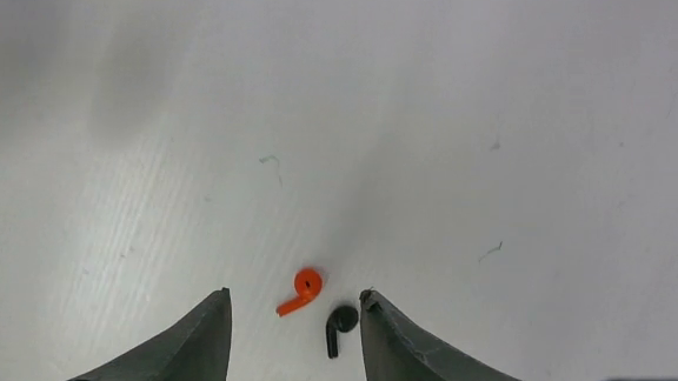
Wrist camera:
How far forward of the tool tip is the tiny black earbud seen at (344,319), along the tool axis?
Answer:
4.8 centimetres
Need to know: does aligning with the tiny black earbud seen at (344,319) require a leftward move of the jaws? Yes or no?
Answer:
no
